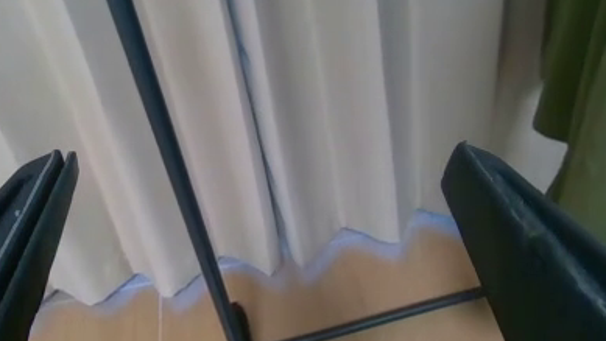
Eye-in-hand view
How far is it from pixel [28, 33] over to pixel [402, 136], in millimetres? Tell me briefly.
Straight-line distance, pixel [28, 33] to pixel [402, 136]: 583 millimetres.
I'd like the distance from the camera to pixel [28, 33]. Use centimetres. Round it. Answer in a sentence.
Pixel [28, 33] lies at roughly 62 centimetres from the camera.
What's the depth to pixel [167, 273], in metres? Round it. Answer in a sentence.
Seen from the camera, pixel [167, 273] lies at a depth of 0.93 metres.
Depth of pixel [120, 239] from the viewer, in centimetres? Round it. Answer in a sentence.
The range from the camera to pixel [120, 239] is 88 centimetres.
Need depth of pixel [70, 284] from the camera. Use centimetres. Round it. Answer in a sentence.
Pixel [70, 284] sits 95 centimetres from the camera.
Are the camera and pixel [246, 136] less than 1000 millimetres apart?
yep
